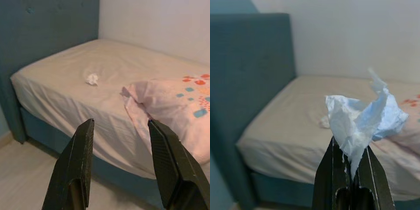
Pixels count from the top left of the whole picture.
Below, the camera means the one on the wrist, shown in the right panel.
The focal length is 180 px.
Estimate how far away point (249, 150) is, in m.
0.754
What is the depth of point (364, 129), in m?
0.081
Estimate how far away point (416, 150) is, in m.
0.639
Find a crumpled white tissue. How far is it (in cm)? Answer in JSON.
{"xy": [363, 118], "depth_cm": 8.4}
